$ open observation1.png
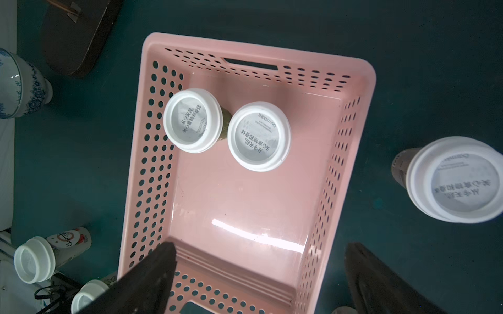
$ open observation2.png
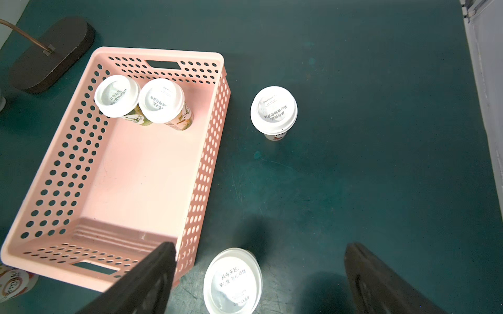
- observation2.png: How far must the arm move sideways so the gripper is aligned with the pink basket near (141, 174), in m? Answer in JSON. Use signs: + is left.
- {"left_m": 0.225}
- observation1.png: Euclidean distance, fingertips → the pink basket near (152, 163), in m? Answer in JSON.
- {"value_m": 0.211}
